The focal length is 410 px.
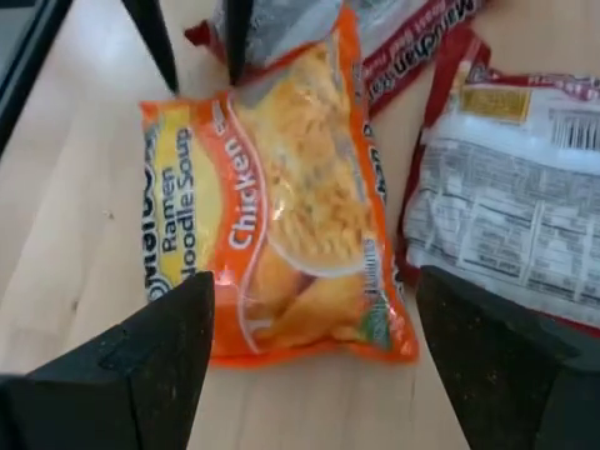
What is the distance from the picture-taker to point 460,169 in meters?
0.16

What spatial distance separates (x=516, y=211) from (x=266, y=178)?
9.1 cm

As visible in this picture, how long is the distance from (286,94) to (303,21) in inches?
1.92

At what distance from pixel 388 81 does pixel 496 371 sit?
0.16 m

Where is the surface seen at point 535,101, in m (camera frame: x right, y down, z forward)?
(0.093, -0.049, 0.164)

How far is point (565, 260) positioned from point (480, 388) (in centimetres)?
8.4

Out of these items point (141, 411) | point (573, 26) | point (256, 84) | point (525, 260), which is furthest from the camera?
point (573, 26)

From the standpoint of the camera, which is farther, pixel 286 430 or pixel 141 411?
pixel 286 430

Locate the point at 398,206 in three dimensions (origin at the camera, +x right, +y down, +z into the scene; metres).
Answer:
(0.044, -0.008, 0.184)

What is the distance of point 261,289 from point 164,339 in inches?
2.96

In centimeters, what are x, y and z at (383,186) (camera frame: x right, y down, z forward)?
(3.1, -1.4, 15.4)

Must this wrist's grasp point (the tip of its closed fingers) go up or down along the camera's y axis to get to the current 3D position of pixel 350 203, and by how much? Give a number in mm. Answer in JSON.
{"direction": "up", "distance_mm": 27}

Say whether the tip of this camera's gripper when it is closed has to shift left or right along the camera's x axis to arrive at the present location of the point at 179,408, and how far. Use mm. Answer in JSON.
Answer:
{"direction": "left", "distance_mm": 27}

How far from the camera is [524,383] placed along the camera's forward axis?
67mm

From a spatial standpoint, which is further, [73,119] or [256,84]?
[73,119]

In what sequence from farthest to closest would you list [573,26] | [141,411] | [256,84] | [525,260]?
[573,26]
[256,84]
[525,260]
[141,411]

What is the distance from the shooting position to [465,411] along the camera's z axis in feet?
0.27

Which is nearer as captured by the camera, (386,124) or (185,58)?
(386,124)

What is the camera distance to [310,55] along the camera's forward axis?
165mm

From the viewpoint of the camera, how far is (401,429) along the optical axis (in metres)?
0.15

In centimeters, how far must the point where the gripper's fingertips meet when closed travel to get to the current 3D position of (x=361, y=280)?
3.4

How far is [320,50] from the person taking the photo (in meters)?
0.16

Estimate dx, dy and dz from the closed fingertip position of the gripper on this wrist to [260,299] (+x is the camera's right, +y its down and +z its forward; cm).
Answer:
(-1.8, 0.7, 3.2)

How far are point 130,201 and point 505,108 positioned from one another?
0.599ft

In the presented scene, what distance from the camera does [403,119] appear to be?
0.656ft

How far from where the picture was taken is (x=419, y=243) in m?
0.16

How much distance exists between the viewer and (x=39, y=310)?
19.7 cm
